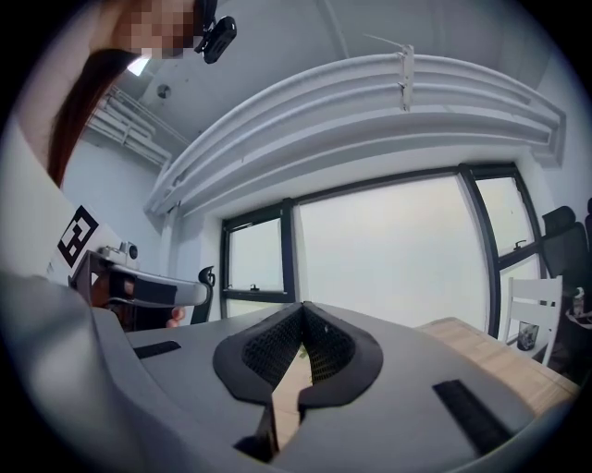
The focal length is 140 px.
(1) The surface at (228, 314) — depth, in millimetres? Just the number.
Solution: 1395
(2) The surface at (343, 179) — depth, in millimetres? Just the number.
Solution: 1075
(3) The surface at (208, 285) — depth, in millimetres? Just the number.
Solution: 1019
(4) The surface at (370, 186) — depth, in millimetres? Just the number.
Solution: 1076
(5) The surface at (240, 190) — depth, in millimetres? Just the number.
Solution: 1250
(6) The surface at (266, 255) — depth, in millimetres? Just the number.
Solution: 1353
